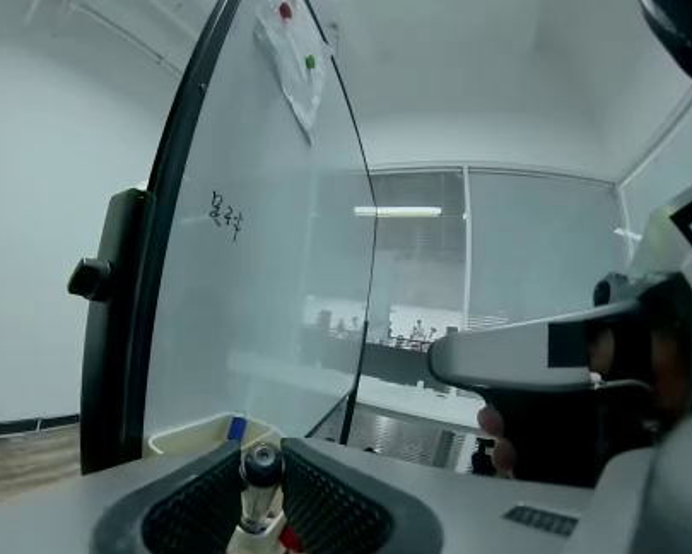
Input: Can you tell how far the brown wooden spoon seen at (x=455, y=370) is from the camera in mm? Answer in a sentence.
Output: I can't find the brown wooden spoon in this picture.
Input: distance camera the whiteboard marker seen at (x=262, y=498)
Report lengths in mm. Answer in a sentence.
Output: It's roughly 67 mm from the lens.
